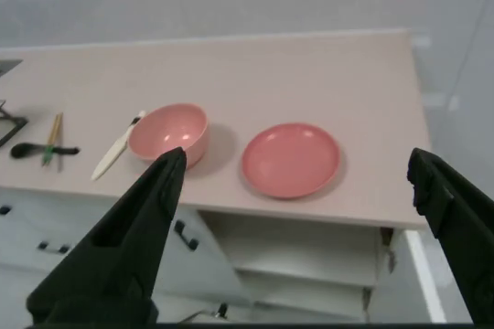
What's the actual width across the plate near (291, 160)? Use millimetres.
roughly 170 millimetres
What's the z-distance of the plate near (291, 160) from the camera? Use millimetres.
roughly 535 millimetres
